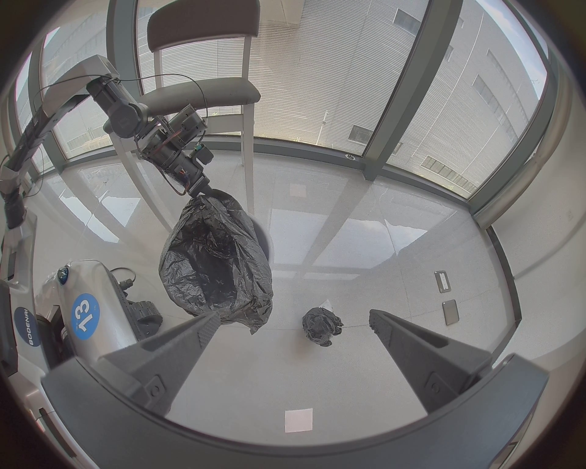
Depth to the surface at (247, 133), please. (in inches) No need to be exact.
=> The depth is 13in.
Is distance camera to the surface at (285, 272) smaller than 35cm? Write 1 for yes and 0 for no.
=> 0
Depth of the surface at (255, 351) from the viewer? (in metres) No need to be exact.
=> Roughly 0.38m from the viewpoint.
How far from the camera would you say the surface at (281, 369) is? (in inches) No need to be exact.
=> Roughly 14in.
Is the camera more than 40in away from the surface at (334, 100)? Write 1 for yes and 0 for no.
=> 0
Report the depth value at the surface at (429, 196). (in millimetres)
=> Around 991mm.
